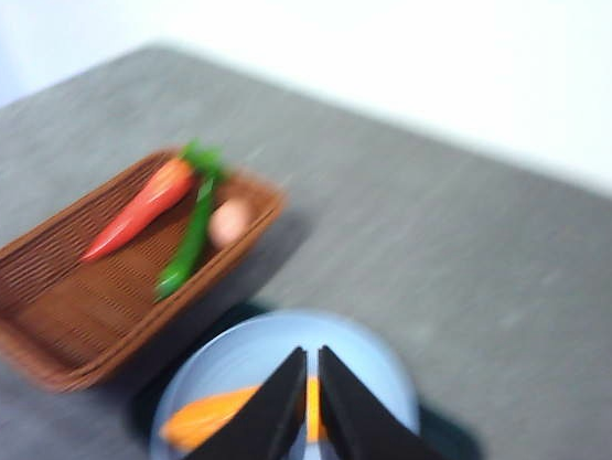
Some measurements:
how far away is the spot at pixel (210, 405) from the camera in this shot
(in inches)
15.0 inches.
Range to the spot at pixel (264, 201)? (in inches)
21.7 inches.
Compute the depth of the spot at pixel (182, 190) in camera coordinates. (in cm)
58.3 centimetres.
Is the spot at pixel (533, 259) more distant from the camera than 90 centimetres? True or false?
False.
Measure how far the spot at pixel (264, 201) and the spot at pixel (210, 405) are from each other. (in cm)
24.0 centimetres.
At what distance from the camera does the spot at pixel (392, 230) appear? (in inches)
23.8 inches.
